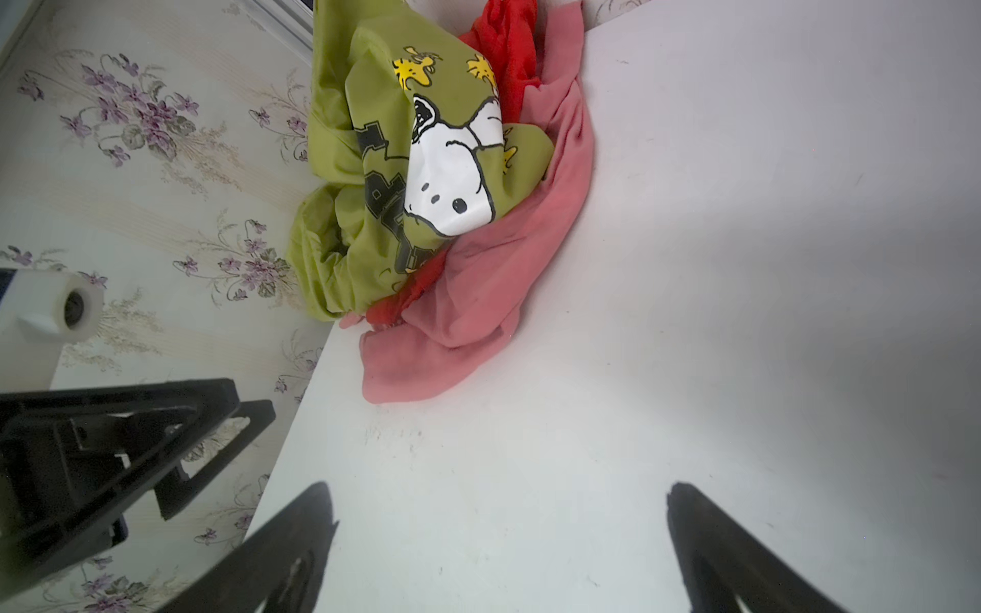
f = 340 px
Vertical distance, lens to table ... 8 inches
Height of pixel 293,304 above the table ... 2 inches
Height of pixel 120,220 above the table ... 10 inches
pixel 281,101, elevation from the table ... 7 inches
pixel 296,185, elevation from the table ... 4 inches
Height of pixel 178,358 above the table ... 6 inches
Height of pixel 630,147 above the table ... 0 inches
